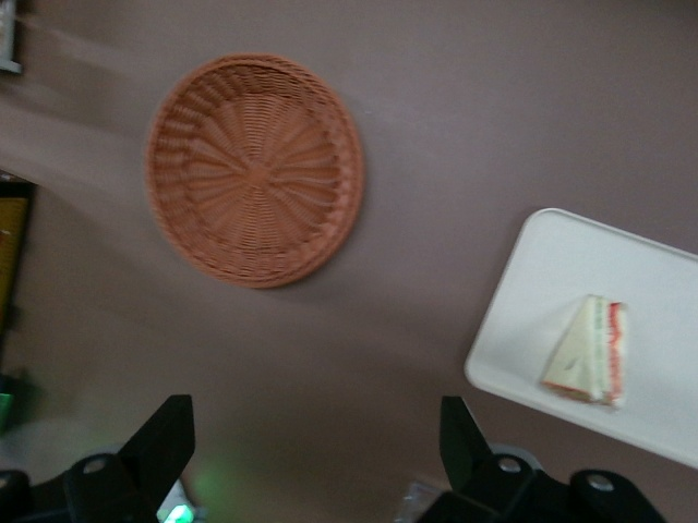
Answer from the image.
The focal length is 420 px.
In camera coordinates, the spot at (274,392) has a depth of 64 cm.
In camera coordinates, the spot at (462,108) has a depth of 55 cm.
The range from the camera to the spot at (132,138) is 61 cm.
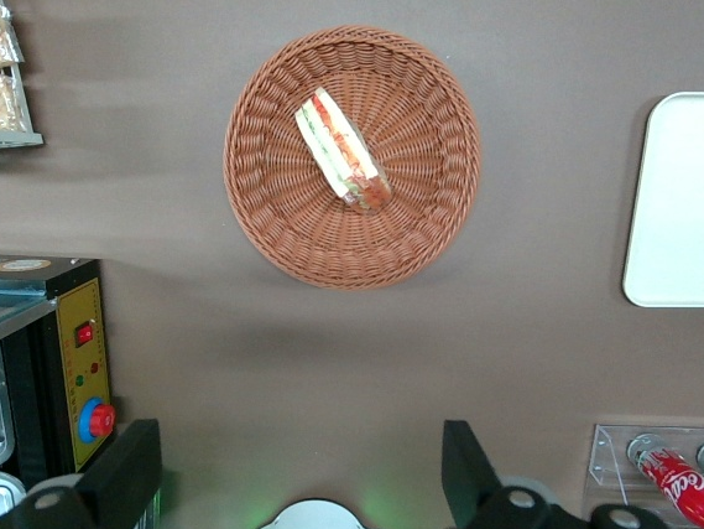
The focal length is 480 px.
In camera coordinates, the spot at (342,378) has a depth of 67 cm.
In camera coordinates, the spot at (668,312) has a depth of 64 cm.
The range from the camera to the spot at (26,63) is 58 cm.
